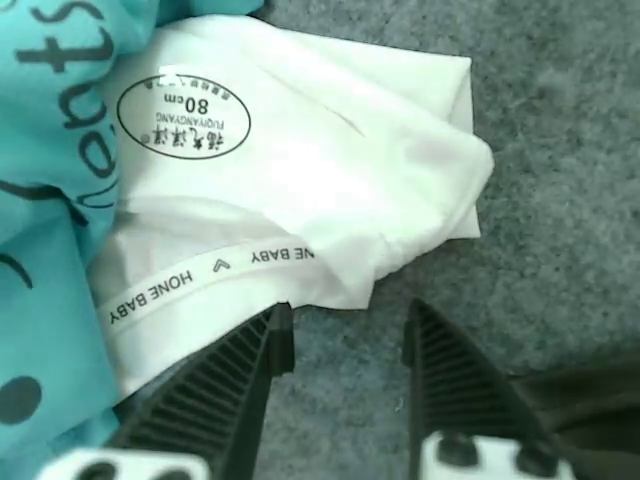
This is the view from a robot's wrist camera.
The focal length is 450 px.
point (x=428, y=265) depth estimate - 14.8 cm
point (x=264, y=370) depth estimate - 10.8 cm
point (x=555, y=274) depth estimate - 15.3 cm
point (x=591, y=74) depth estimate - 14.7 cm
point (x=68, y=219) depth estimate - 11.9 cm
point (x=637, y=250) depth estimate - 15.5 cm
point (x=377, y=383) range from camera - 15.0 cm
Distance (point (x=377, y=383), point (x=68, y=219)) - 10.5 cm
